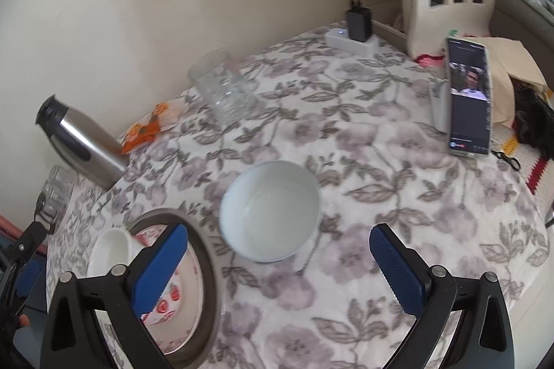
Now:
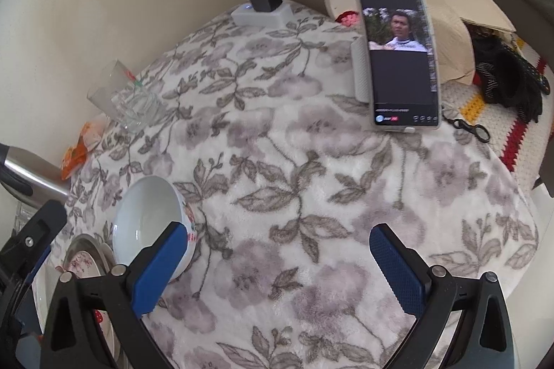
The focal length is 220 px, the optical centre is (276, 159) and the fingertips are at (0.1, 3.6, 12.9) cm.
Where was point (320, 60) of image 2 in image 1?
[407, 93]
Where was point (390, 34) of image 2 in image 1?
[465, 84]
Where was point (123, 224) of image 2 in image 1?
[232, 201]
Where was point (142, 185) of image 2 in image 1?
[263, 168]
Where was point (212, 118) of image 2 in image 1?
[321, 123]
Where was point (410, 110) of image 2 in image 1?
[472, 141]
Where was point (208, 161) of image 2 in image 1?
[319, 158]
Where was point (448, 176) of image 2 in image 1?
[492, 191]
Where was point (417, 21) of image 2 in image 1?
[482, 77]
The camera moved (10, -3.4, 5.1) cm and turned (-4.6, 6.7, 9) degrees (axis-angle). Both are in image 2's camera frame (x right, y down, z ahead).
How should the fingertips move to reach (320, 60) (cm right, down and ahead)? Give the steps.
Same point in image 1: (407, 93)
Lens distortion: too large to triangulate
Estimated depth ≈ 26.5 cm
Right of the camera ≈ 5.8 cm
Down from the camera ≈ -13.0 cm
Offset = (right, down, depth) - fingertips = (5.8, -13.0, 26.5) - (0.1, 3.6, 12.9) = (5.7, -16.6, 13.6) cm
If I closed now, would that point be between the fingertips? no
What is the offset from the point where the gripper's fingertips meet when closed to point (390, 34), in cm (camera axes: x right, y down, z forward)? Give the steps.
Same point in image 1: (465, 84)
Lens distortion: too large to triangulate
Estimated depth ≈ 16.4 cm
Right of the camera ≈ 10.8 cm
Down from the camera ≈ -11.9 cm
Offset = (right, down, depth) - fingertips = (10.8, -11.9, 16.4) - (0.1, 3.6, 12.9) = (10.7, -15.5, 3.5) cm
If I closed now, would that point be between the fingertips? no
